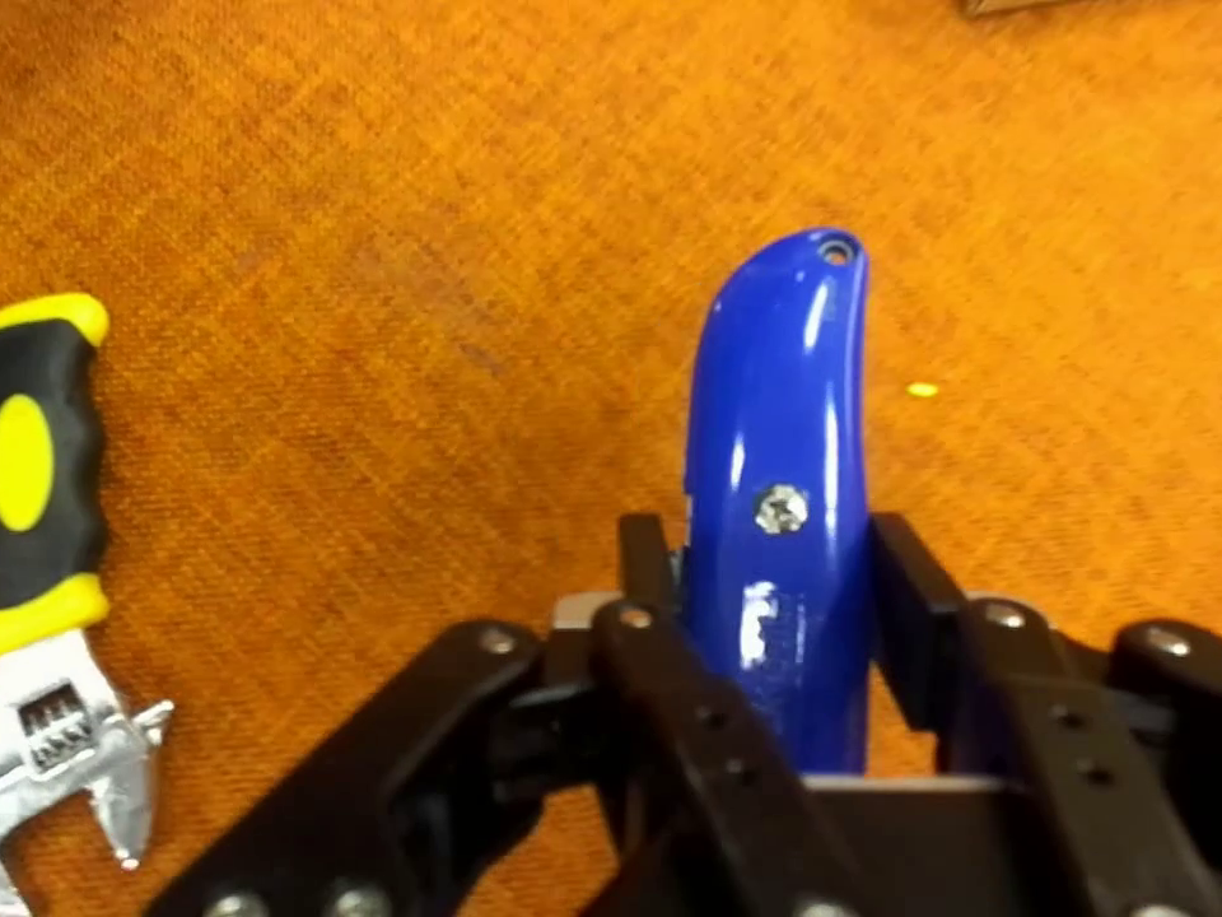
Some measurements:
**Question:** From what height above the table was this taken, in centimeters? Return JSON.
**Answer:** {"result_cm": 20.4}

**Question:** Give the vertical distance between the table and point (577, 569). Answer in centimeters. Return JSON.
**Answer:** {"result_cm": 0.0}

